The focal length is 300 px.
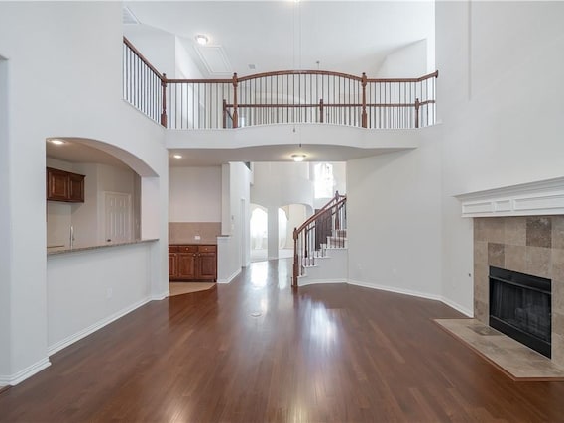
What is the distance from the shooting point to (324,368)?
109 inches

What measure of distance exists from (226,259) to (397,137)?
437cm

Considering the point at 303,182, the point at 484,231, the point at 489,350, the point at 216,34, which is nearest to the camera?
the point at 489,350

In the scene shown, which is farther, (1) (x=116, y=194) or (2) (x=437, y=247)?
(1) (x=116, y=194)

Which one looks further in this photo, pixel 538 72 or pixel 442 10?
pixel 442 10

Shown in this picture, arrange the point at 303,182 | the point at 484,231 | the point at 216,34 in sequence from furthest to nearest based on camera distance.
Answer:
the point at 303,182 > the point at 216,34 > the point at 484,231

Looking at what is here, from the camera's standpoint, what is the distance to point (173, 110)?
665cm

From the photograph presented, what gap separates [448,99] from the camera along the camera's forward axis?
4795 mm

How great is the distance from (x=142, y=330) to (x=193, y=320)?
0.64 m

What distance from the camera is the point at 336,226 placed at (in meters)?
7.88

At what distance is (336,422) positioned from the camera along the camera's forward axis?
6.65ft

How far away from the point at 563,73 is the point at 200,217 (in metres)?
6.86

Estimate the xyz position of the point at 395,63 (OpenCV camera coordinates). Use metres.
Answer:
(2.79, -3.60, 7.23)

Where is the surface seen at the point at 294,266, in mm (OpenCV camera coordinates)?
(276, 1146, 6189)

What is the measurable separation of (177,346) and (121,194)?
525cm

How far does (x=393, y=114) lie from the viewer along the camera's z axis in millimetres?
7258

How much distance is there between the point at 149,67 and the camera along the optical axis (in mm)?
5259

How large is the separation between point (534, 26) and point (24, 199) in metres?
5.16

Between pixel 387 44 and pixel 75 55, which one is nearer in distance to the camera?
pixel 75 55

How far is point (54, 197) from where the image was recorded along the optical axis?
599 centimetres

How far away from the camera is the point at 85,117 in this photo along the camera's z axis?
11.6ft

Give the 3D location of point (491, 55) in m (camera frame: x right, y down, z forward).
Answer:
(2.62, -1.95, 3.66)

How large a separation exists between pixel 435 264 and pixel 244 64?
21.8ft
